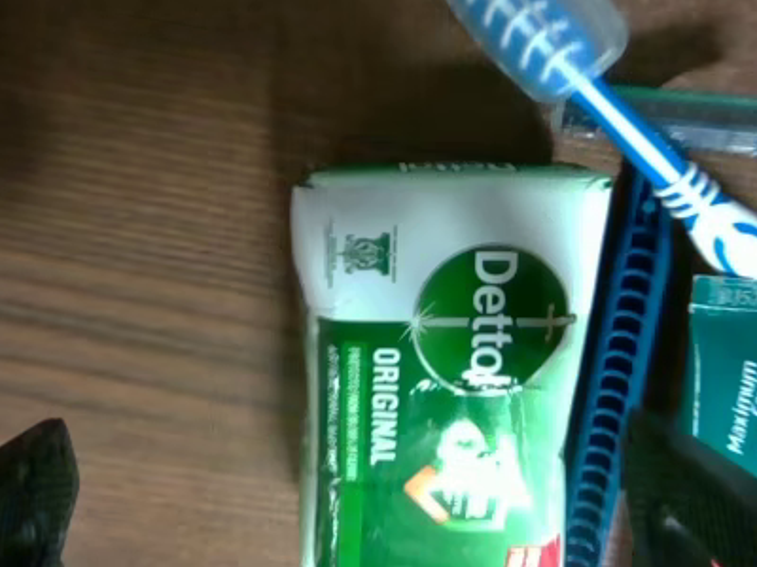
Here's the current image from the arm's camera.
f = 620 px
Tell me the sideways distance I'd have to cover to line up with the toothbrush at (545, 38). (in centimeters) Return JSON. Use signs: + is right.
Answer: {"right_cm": 3.8}
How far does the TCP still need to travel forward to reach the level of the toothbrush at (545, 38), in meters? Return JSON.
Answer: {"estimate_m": 0.037}
